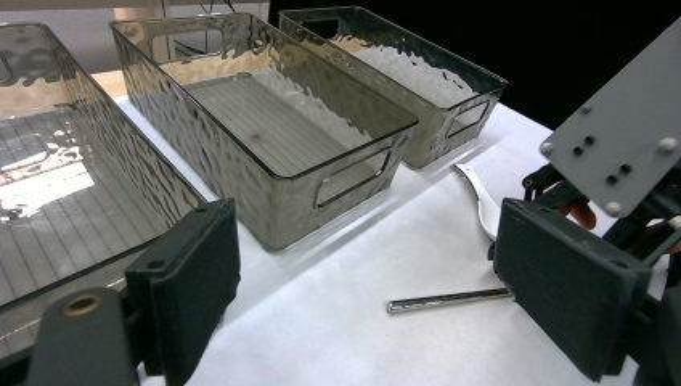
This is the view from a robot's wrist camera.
- For the point at 315,287 and the point at 230,55, which is farther from the camera?
- The point at 230,55
- Are the camera and the rod seen at 450,299 separated by more than 16 centimeters?
- Yes
- How much distance separates the camera from the point at 540,275? (in cm)
- 8.0 centimeters
- In the actual world, the rod seen at 450,299 is how far from the point at 262,94? (in cm)
- 31.3 centimeters
- Please give distance of the point at 230,55 from the point at 108,267. (in cm)
- 34.0 centimeters
- Say the depth of the point at 262,94. (in cm)
- 42.3 centimeters
- The point at 12,248 is less than 10 centimeters from camera, true?
- No
